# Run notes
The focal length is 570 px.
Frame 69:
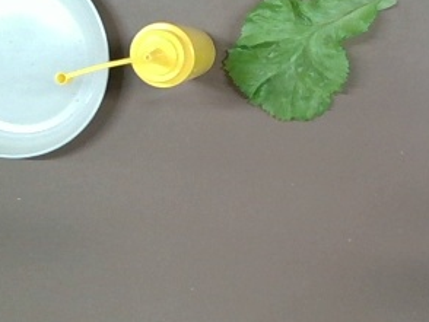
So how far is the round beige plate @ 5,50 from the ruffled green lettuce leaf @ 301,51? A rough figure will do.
Roughly 29 cm.

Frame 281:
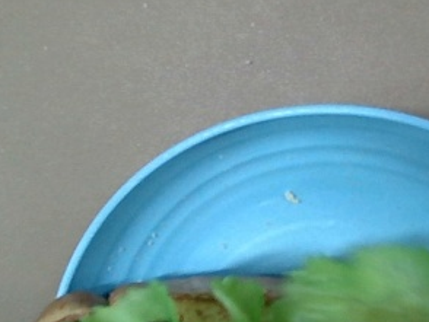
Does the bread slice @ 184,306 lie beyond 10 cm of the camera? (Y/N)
Y.

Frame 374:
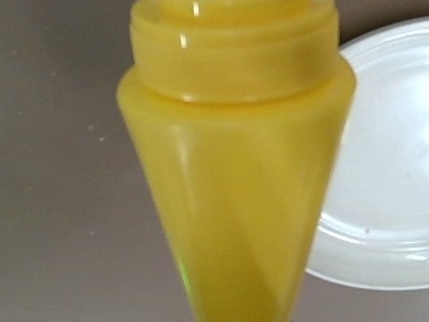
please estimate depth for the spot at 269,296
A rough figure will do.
Roughly 11 cm.

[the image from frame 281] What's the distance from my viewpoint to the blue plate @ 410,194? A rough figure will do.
Roughly 18 cm.

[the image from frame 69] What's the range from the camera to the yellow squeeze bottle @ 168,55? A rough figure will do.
Roughly 41 cm.

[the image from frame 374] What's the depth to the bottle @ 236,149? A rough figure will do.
Roughly 10 cm.

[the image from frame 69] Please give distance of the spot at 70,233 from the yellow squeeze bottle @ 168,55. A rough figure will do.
Roughly 28 cm.

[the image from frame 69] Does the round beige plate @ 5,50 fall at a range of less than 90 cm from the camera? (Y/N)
Y.

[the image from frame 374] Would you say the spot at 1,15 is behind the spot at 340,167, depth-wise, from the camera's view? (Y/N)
N.

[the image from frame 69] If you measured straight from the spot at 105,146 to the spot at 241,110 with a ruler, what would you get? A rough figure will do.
Roughly 14 cm.

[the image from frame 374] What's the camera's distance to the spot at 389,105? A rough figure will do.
Roughly 29 cm.

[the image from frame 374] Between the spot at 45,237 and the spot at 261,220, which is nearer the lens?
The spot at 261,220.

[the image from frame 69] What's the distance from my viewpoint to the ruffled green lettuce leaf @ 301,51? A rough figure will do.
Roughly 53 cm.

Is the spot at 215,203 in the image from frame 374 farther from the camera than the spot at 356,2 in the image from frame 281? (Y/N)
N.

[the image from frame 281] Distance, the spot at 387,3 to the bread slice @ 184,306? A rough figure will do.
Roughly 12 cm.

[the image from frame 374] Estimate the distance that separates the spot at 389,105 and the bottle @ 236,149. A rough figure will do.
Roughly 21 cm.

